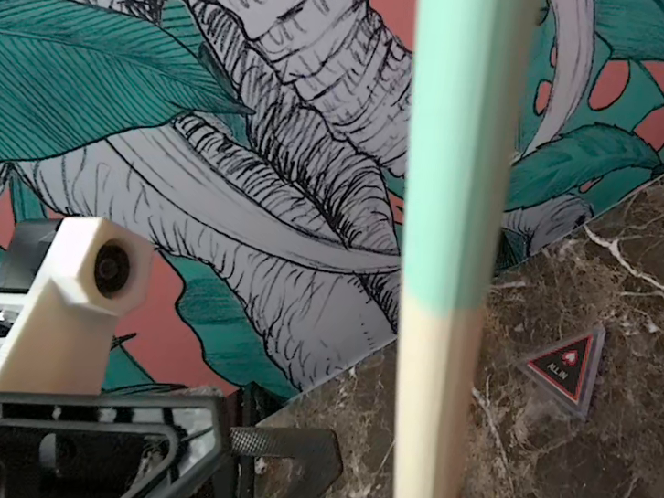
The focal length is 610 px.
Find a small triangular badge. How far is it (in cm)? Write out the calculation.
Location: (562, 366)
Endpoints: (561, 343), (588, 405)
Span in pixels = √((588 - 561)² + (405 - 343)²) = 68 px
True span ≈ 4.6 cm
Depth = focal length × true span / span in pixels = 610 × 4.6 / 68 = 41.3 cm
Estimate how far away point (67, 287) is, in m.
0.22
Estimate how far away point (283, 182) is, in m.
0.53
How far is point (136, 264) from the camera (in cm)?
25.7
